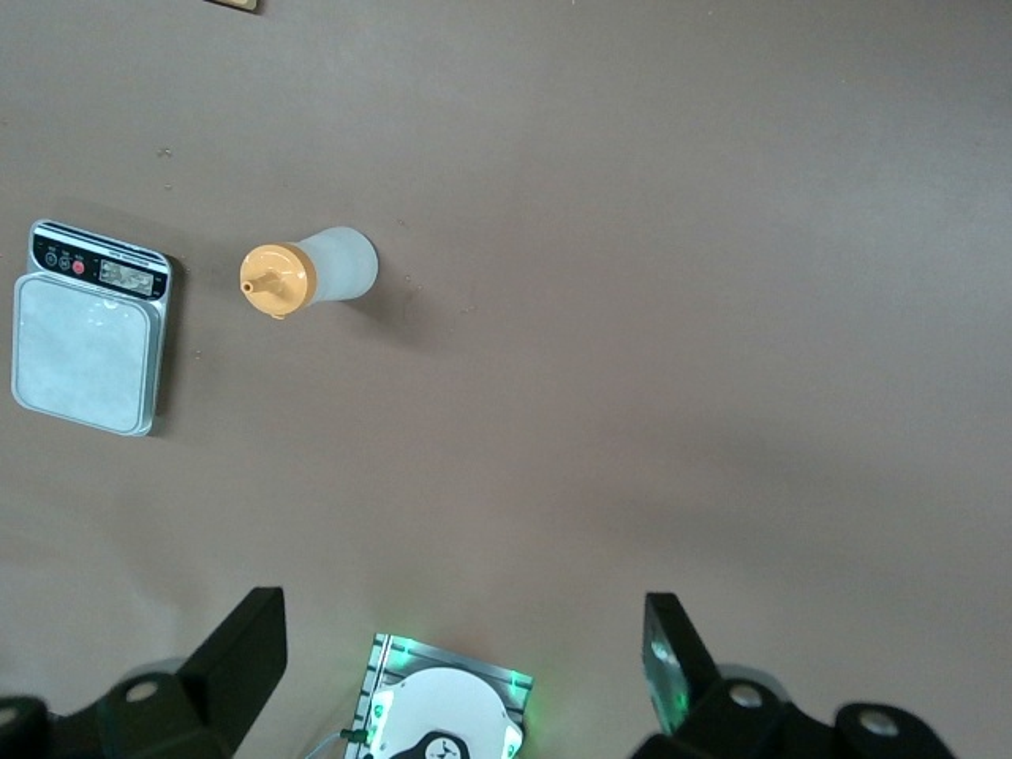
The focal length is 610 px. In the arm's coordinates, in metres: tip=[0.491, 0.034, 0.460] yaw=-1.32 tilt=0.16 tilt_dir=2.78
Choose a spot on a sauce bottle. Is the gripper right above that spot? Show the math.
Sauce bottle: pixel (309, 271)
Where the gripper would land: (536, 329)
Gap right in the image ≈ -0.163 m
Gap up in the image ≈ 0.070 m
Image right, in the arm's axes = (cos(yaw), sin(yaw)) = (cos(-1.32), sin(-1.32)) = (0.248, -0.969)
Image up, in the arm's axes = (-sin(yaw), cos(yaw)) = (0.969, 0.248)
Move = gap right × image right + gap up × image up = -0.163 × (0.248, -0.969) + 0.070 × (0.969, 0.248) = (0.027, 0.175) m
Goal = tip + move = (0.491, 0.034) + (0.027, 0.175) = (0.518, 0.209) m
Distance to move = √(0.027² + 0.175²) = 0.177 m
Lined up (within 0.02 m)? 0.177 ≥ 0.02, so no
